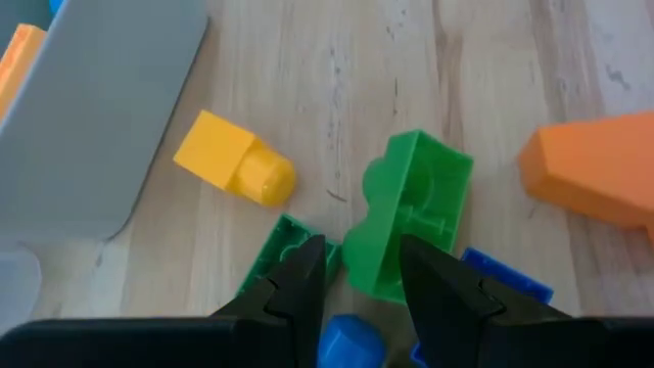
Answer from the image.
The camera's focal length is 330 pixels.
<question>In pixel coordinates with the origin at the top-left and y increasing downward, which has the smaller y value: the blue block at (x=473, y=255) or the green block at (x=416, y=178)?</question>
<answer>the green block</answer>
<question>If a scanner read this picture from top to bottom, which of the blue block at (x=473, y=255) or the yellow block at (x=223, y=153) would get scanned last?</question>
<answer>the blue block</answer>
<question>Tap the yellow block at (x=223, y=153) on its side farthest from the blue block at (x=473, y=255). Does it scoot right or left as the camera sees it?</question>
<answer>right</answer>
